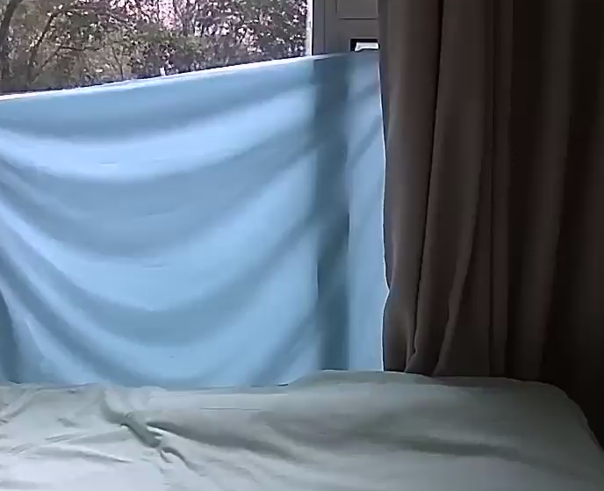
what is distance of the spot at <150, 376> to the camera
I need it in centimetres. Number only.
=> 132
Give me the direct distance from the spot at <203, 175> to the spot at <476, 474>. I need it in centimetres. Number only.
=> 81
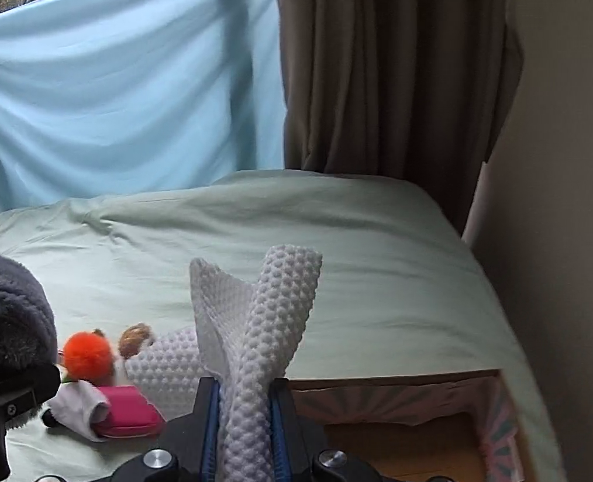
what is distance of the spot at <382, 278> to the camera
I need it in centimetres. Number only.
=> 63
Give me the direct distance from the spot at <146, 255> to the spot at <382, 278>. I need it in centimetres. Number only.
=> 46
